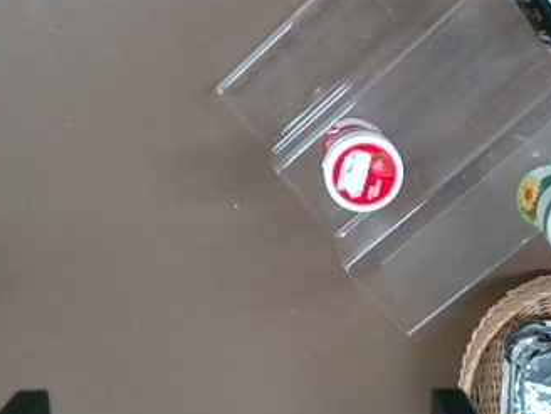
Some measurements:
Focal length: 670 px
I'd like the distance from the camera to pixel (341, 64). 59.0 centimetres.
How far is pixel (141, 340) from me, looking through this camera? 68.5 centimetres.
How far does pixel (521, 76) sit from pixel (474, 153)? 8.1 centimetres.
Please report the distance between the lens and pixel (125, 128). 61.7 centimetres.
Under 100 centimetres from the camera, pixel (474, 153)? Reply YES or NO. YES.
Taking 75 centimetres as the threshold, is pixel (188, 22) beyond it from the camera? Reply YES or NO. NO.
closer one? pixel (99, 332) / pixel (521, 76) Pixel (521, 76).
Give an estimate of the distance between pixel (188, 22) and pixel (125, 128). 11.5 centimetres.
